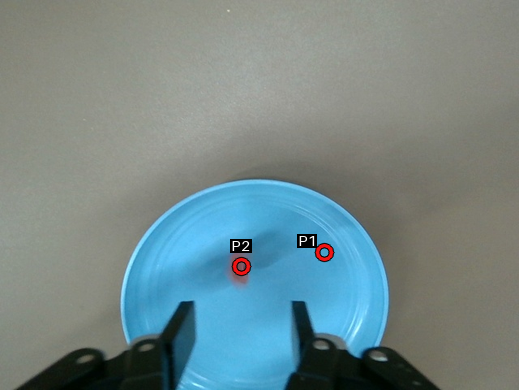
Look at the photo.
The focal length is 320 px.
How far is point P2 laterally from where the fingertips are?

6 mm to the left

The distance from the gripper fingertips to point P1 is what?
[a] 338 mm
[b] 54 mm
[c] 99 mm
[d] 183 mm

c

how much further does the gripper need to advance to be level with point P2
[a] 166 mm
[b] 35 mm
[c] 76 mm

c

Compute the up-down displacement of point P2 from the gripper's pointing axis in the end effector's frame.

4 mm up

